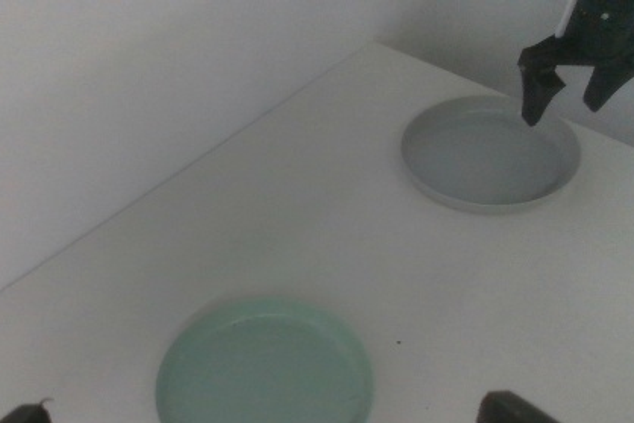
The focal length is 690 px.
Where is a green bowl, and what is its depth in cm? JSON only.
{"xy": [266, 388], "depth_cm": 60.1}
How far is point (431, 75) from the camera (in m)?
0.865
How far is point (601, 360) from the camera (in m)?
0.580
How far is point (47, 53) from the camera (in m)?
0.619
